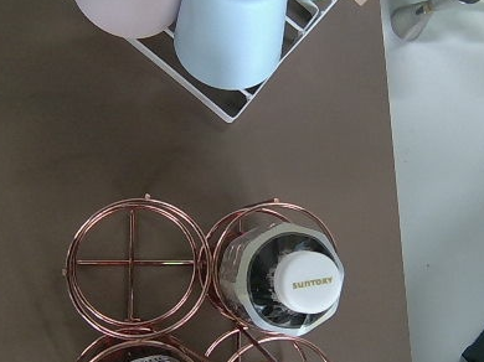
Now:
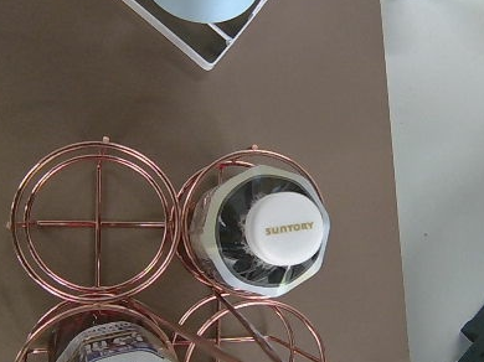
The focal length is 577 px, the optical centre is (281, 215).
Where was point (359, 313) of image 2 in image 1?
[367, 341]
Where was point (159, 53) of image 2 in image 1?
[186, 108]
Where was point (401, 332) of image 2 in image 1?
[406, 360]
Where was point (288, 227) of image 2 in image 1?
[311, 282]
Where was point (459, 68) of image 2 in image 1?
[458, 110]
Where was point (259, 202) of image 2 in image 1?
[287, 259]
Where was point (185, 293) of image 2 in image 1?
[209, 324]
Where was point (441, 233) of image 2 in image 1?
[442, 264]
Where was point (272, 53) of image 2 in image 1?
[287, 106]
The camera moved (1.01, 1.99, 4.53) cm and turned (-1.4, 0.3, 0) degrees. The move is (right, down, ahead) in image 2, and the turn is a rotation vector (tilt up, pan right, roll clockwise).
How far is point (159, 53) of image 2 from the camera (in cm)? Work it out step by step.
In image 1: (186, 108)
Lens distortion: small
With the camera's turn undone = (186, 108) rotated by (1.4, -0.3, 0) degrees = (182, 93)
Parallax in y = 93 - 53 = 40 px
Pixels from centre = 93 - 215 = -122 px
Depth = (focal length * move down - pixels from centre * move ahead) / parallax = (577 * 1.99 - (-122) * 4.53) / 40 = (1148.23 - (-552.66)) / 40 = 1700.89 / 40 = 42.5 cm
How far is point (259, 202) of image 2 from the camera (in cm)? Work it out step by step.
In image 1: (287, 259)
Lens distortion: small
With the camera's turn undone = (287, 259) rotated by (1.4, -0.3, 0) degrees = (284, 245)
Parallax in y = 245 - 202 = 43 px
Pixels from centre = 245 - 215 = 30 px
Depth = (focal length * move down - pixels from centre * move ahead) / parallax = (577 * 1.99 - 30 * 4.53) / 43 = (1148.23 - 135.9) / 43 = 1012.33 / 43 = 23.5 cm
